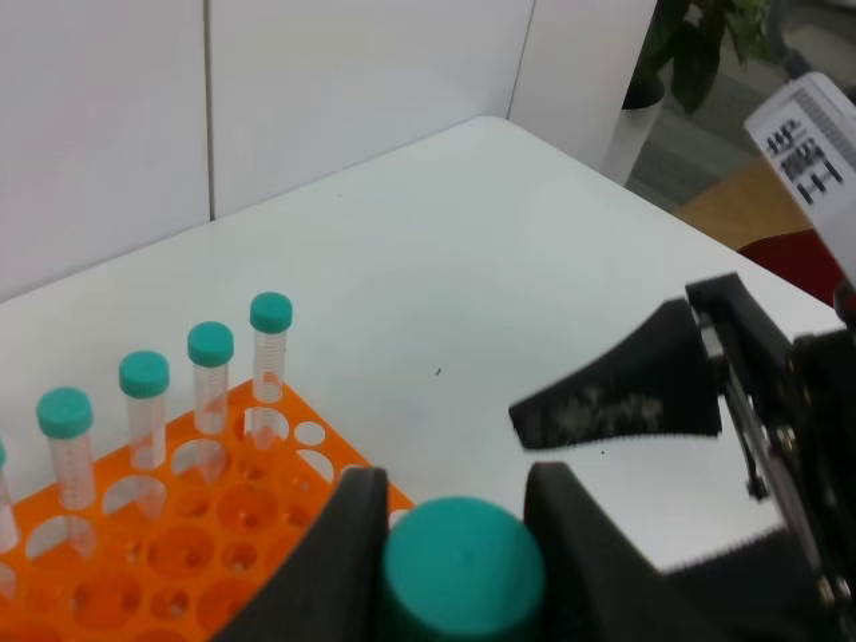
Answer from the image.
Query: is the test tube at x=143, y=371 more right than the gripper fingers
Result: No
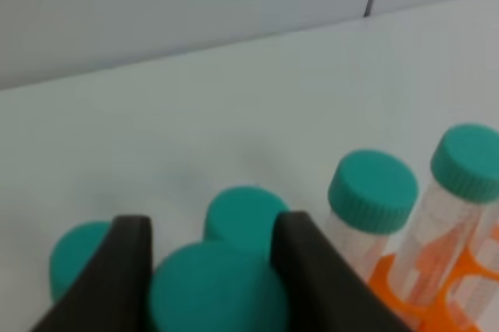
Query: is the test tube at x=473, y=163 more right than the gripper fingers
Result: Yes
